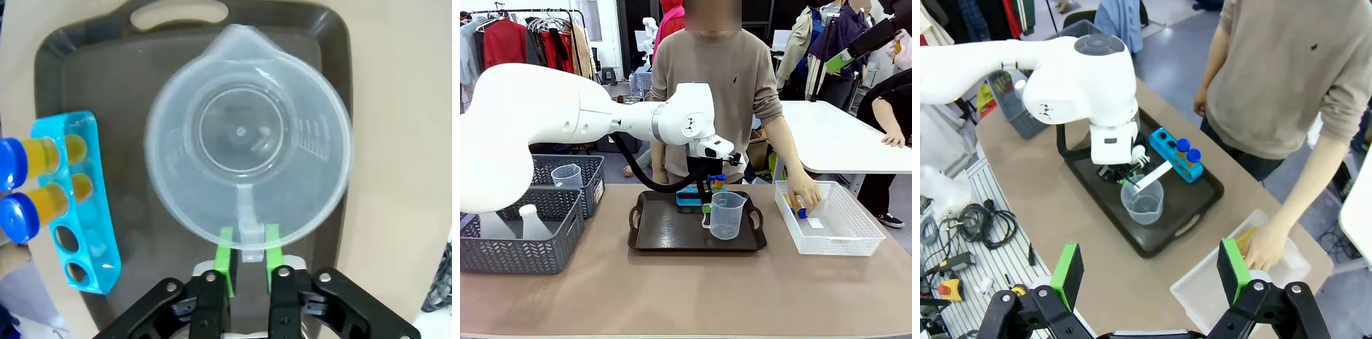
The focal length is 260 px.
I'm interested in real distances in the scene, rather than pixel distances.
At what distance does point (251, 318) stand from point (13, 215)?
28.1 cm

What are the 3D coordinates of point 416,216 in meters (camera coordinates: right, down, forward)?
(0.233, 0.054, 0.257)

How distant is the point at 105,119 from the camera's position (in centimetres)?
21.9

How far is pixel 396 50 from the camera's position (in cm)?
20.6

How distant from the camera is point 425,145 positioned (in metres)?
0.233

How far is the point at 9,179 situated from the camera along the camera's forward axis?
0.116 meters

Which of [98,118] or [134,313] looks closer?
[134,313]

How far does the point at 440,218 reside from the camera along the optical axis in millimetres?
260

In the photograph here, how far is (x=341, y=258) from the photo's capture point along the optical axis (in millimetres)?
268

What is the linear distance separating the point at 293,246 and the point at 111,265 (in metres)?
0.189

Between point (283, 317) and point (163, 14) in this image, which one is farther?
point (163, 14)

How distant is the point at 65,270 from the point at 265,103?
0.767ft

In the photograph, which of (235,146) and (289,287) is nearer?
(289,287)

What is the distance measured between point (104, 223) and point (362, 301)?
227 millimetres

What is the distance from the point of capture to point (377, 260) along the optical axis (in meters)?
0.271

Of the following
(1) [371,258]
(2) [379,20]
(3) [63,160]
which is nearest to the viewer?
(3) [63,160]

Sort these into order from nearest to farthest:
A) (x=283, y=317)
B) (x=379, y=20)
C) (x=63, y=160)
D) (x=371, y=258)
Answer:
(x=283, y=317) < (x=63, y=160) < (x=379, y=20) < (x=371, y=258)

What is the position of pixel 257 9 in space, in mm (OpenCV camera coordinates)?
(23, -134, 181)

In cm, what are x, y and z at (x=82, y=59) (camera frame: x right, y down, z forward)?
(-14.1, -11.0, 20.3)

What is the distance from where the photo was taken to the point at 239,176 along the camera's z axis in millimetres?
203

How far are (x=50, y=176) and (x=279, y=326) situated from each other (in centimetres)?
19.3

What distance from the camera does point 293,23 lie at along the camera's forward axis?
0.192 m

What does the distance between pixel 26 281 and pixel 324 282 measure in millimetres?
2205
